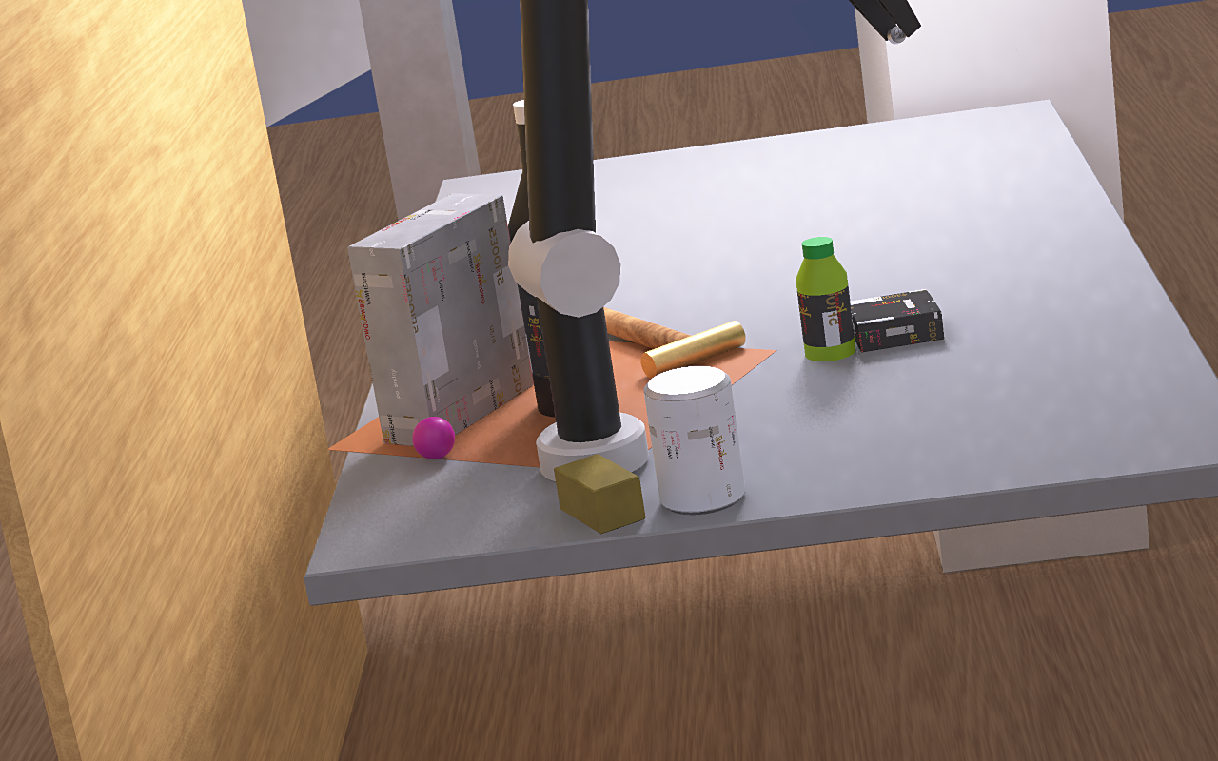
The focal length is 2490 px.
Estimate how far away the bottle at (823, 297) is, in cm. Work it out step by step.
Real size ≈ 12.1 cm
Edges: (816, 237), (831, 360)
Apparent size = √((831 - 816)² + (360 - 237)²) = 124 px
Distance = focal length × real size / apparent size = 2490 × 12.1 / 124 = 243.0 cm
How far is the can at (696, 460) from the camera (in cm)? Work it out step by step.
Real size ≈ 12.5 cm
Edges: (684, 367), (704, 513)
Apparent size = √((704 - 684)² + (513 - 367)²) = 147 px
Distance = focal length × real size / apparent size = 2490 × 12.5 / 147 = 211.7 cm
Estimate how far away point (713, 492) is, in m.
2.103
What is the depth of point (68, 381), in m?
2.268
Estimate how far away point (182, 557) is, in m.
2.596
